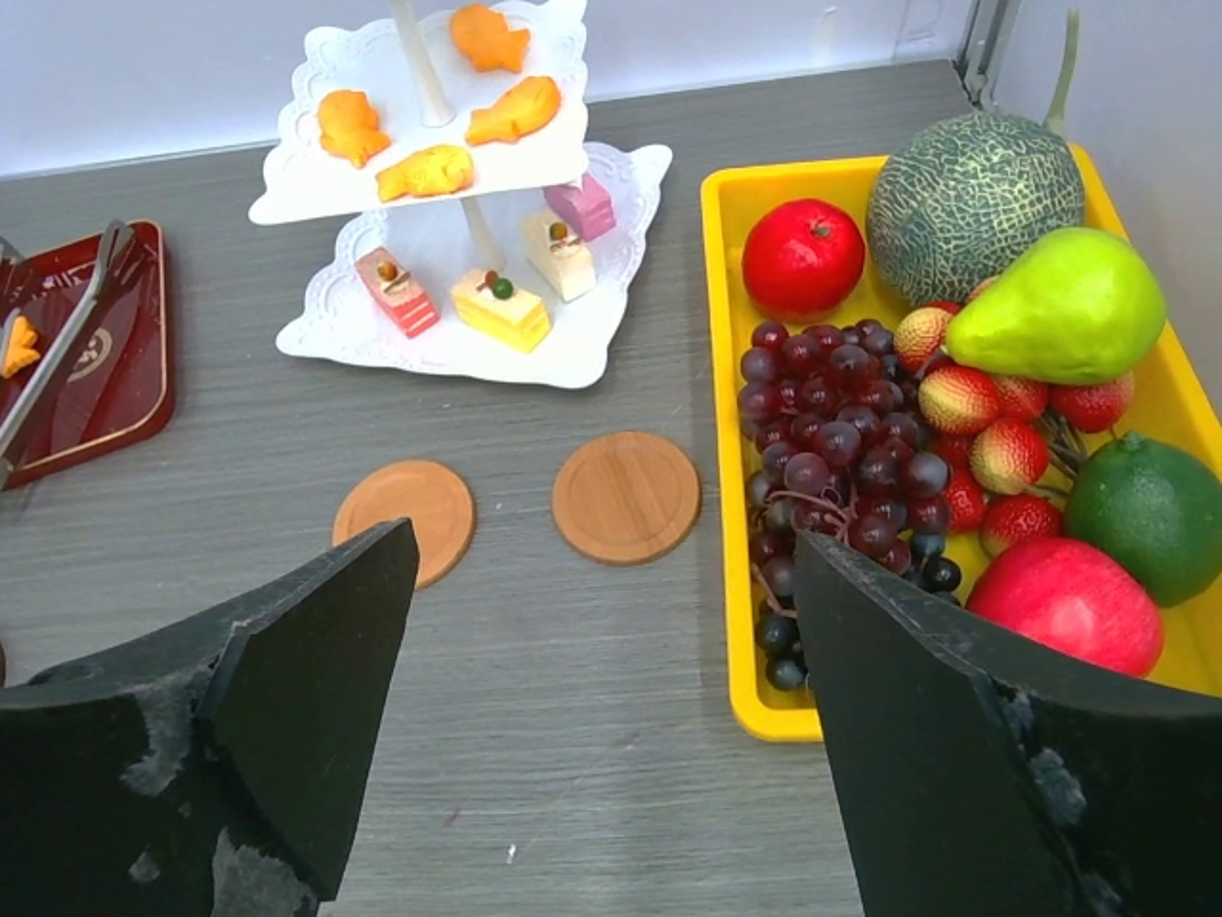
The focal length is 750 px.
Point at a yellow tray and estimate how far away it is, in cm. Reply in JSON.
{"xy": [1173, 411], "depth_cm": 37.6}
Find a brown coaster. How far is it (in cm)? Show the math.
Location: (625, 495)
Opposite edges: (552, 498), (699, 498)
Size in the image = 699 - 552 = 147 px
True size ≈ 8.8 cm
Depth = focal length * true size / size in the image = 750 * 8.8 / 147 = 44.9 cm
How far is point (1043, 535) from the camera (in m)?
0.372
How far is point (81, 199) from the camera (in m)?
0.695
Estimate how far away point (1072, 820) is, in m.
0.061
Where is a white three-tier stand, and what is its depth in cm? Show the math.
Location: (392, 77)
Opposite edges: (265, 162), (658, 203)
Size in the image = sqrt((658 - 265)^2 + (203 - 162)^2) = 395 px
True size ≈ 27.1 cm
Depth = focal length * true size / size in the image = 750 * 27.1 / 395 = 51.5 cm
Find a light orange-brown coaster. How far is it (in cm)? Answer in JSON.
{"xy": [422, 491], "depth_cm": 46.9}
